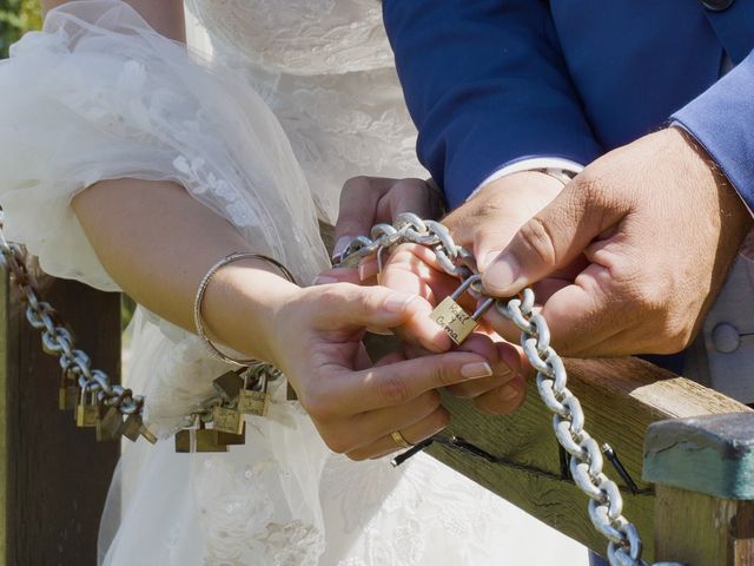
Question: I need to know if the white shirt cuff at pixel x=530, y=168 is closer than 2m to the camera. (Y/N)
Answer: Y

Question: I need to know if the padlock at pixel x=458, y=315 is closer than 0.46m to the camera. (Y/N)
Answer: N

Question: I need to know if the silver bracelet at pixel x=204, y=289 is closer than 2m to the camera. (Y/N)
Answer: Y

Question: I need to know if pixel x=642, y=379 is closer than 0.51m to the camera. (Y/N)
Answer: N

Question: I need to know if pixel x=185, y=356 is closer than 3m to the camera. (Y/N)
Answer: Y

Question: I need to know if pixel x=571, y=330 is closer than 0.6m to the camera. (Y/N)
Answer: N

